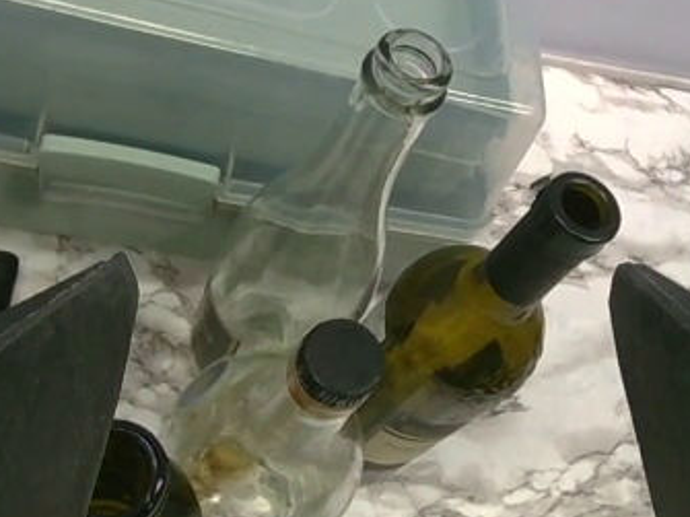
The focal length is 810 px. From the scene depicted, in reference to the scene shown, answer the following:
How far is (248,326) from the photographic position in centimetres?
40.6

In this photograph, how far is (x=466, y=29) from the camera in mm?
420

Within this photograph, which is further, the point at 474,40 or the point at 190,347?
the point at 190,347

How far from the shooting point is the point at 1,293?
48.7cm

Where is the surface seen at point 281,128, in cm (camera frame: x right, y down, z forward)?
(-3.3, -6.8, 42.4)

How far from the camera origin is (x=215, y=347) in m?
0.438

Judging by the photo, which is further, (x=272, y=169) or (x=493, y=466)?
(x=493, y=466)

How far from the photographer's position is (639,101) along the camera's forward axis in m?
0.751

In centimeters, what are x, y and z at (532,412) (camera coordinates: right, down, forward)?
(13.2, 10.7, 56.9)

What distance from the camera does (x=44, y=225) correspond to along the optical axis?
0.517 meters

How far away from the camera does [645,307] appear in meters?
0.127

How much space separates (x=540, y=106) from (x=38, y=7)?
25.1 cm

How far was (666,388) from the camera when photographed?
118 millimetres

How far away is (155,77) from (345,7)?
0.100 metres

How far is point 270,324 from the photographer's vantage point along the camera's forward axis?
40.3 cm

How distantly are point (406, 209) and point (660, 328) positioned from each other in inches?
14.03

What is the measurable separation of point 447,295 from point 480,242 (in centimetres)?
28.7

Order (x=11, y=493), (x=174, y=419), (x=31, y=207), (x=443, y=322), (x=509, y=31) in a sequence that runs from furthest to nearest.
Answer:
1. (x=31, y=207)
2. (x=509, y=31)
3. (x=174, y=419)
4. (x=443, y=322)
5. (x=11, y=493)

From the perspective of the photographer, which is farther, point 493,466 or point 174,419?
point 493,466

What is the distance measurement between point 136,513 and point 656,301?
0.536ft

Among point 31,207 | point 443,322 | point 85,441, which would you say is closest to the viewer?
point 85,441

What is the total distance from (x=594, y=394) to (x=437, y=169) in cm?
24.1

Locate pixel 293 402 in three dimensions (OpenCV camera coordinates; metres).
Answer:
(-0.017, 0.049, 0.284)
